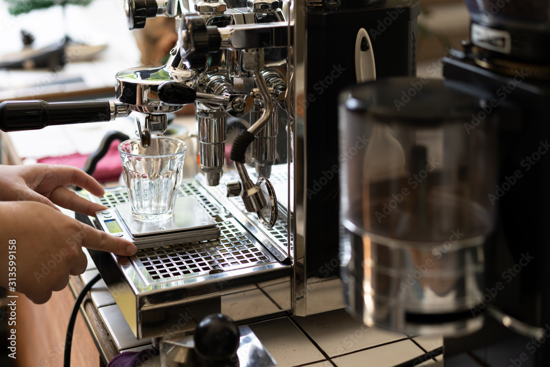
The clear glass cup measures 63 mm across.
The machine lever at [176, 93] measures 20 mm across.
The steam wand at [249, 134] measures 17 mm across.
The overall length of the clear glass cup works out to 92 mm.
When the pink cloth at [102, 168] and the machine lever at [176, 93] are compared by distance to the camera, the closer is the machine lever.
